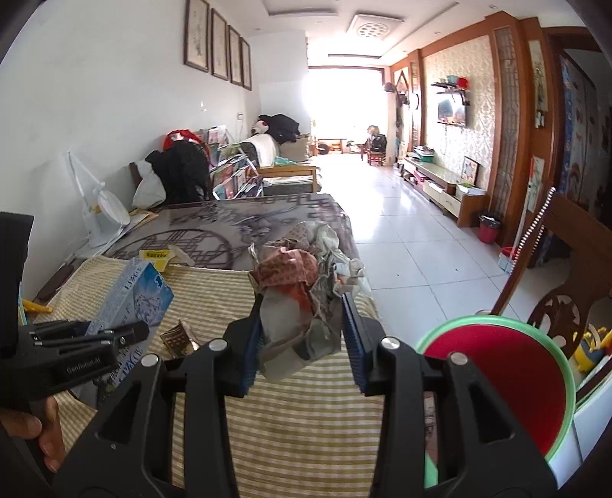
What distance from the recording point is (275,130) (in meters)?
3.204

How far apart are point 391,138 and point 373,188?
1950 mm

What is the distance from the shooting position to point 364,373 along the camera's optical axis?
66mm

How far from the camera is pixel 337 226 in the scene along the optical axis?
581 mm

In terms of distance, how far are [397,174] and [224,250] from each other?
13.537 feet

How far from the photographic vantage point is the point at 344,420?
18.5 cm

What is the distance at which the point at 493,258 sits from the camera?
5.199 ft

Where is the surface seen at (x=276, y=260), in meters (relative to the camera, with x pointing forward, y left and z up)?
(0.110, 0.013, -0.009)

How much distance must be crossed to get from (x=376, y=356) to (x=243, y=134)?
2.970 meters

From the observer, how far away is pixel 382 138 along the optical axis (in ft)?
14.709

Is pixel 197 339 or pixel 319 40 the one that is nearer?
pixel 197 339

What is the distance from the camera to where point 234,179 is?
5.290 feet

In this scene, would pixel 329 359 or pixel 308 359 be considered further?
pixel 329 359

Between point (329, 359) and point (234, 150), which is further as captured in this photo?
point (234, 150)

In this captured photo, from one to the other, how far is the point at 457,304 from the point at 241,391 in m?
1.581

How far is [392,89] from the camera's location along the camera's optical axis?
3960mm

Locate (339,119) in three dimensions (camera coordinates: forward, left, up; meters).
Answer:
(4.615, -0.772, 2.629)
